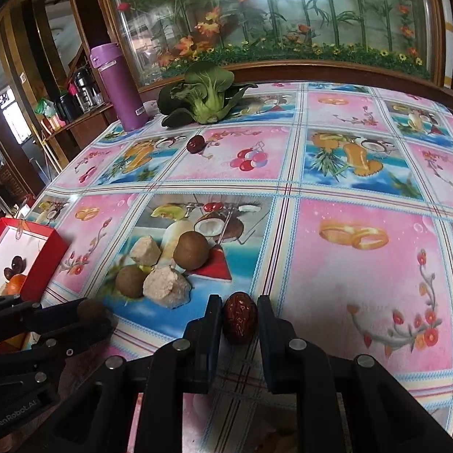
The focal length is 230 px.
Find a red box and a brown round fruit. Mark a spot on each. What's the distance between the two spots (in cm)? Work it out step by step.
Red box: pixel (45, 260), depth ≈ 16.9 cm
Brown round fruit: pixel (191, 250), depth ≈ 14.1 cm
Gap across the image ≈ 17.2 cm
Depth gap = 16.9 - 14.1 = 2.8 cm
Distance = √(gap across the image² + depth gap²) = √(17.2² + 2.8²) = 17.4 cm
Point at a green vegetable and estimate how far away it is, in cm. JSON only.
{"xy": [208, 92], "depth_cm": 28.0}
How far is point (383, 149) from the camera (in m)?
0.212
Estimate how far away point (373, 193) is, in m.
0.169
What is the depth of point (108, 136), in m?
0.409
